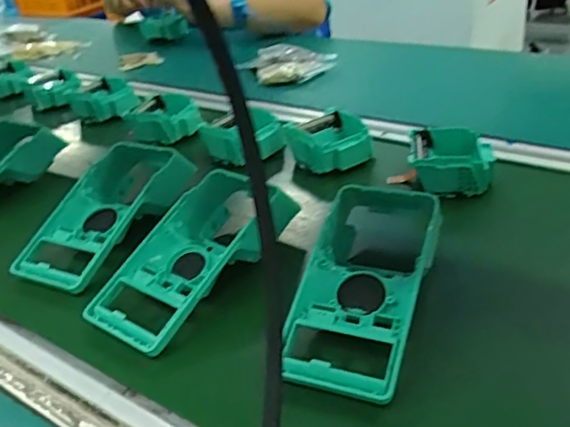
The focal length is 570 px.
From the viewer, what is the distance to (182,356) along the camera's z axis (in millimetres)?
408

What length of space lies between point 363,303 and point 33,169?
42.9 centimetres

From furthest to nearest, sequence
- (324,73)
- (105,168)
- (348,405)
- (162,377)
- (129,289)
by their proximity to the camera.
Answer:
(324,73)
(105,168)
(129,289)
(162,377)
(348,405)

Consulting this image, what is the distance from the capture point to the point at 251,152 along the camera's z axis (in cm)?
18.0

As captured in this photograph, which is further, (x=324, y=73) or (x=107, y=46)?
(x=107, y=46)

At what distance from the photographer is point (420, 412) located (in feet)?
1.147

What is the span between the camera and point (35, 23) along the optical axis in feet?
3.951

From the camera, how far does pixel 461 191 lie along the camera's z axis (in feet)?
1.738

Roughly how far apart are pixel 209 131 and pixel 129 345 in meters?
0.312

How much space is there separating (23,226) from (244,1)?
573mm

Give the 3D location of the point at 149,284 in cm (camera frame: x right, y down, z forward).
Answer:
(-10.6, 5.6, 44.6)

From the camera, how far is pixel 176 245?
1.566ft

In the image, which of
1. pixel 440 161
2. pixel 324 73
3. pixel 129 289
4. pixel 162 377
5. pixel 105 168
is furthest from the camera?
pixel 324 73

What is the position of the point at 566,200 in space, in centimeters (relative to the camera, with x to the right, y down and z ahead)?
(25.4, -1.2, 51.4)

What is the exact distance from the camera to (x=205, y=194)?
0.517m

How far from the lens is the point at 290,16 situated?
39.86 inches

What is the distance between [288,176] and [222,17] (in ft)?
1.697

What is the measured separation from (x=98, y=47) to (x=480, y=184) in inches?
34.11

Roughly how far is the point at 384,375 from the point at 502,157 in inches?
11.93

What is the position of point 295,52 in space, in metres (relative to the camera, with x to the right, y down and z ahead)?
(0.016, -0.237, 0.840)

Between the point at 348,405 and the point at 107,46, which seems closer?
the point at 348,405

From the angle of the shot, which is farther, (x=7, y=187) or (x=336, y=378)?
(x=7, y=187)

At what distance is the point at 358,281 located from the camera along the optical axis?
420 mm
